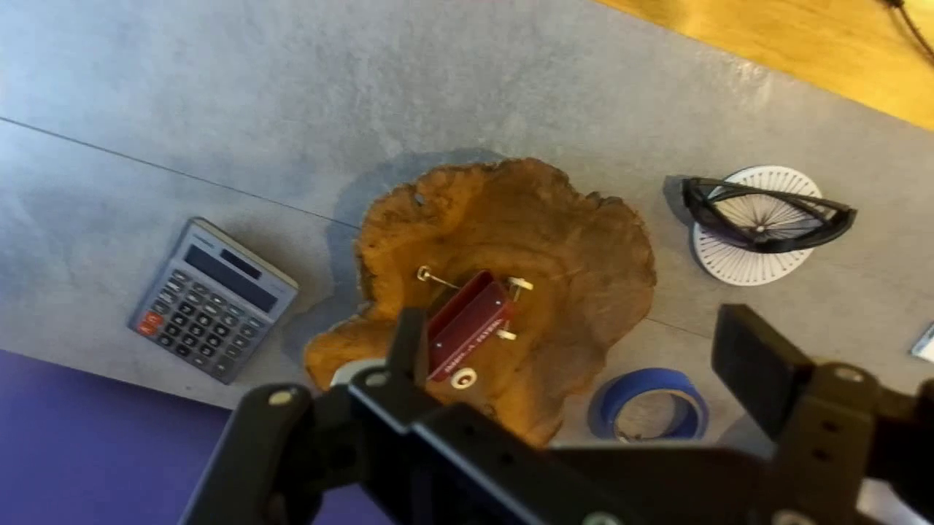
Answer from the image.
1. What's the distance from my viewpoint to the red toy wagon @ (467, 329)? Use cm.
43.3 cm
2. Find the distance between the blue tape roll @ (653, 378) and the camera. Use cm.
50.1 cm
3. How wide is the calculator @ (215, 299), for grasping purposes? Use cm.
10.1 cm
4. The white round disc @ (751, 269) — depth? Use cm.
46.2 cm
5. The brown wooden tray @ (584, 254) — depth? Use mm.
437 mm
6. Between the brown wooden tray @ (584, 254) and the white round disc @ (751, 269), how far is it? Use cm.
15.2 cm
